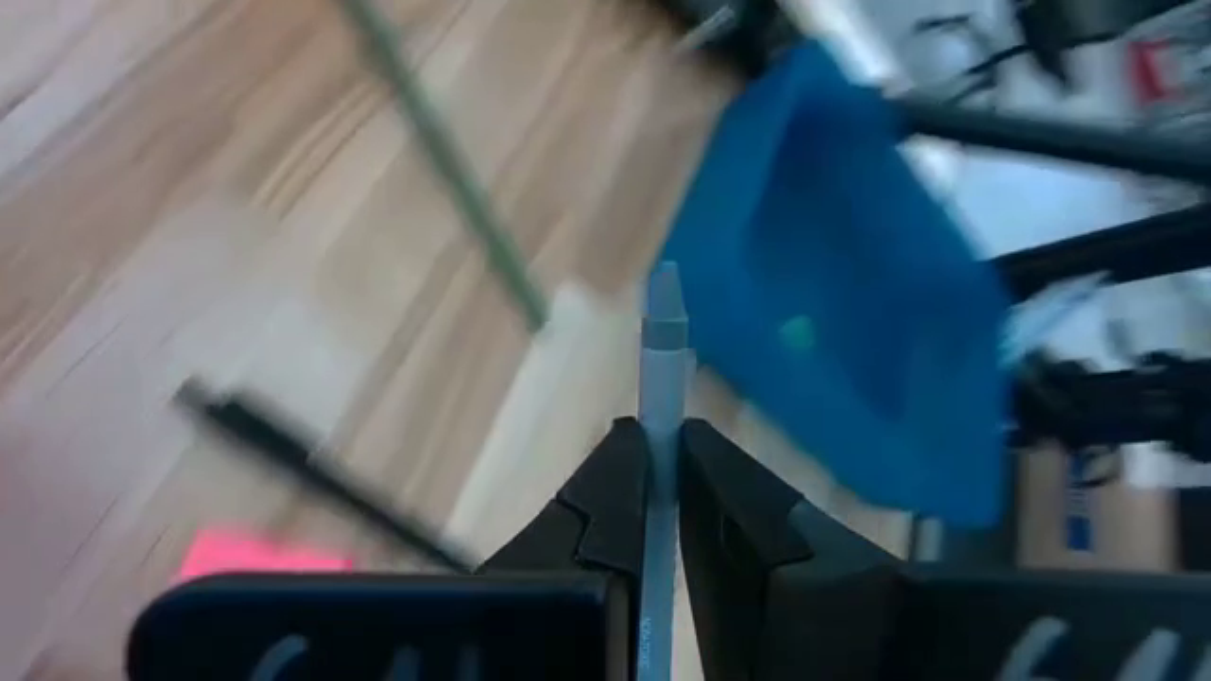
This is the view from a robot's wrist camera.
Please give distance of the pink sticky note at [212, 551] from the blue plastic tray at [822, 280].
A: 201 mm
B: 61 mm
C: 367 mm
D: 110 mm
C
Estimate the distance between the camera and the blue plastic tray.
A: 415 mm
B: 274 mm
A
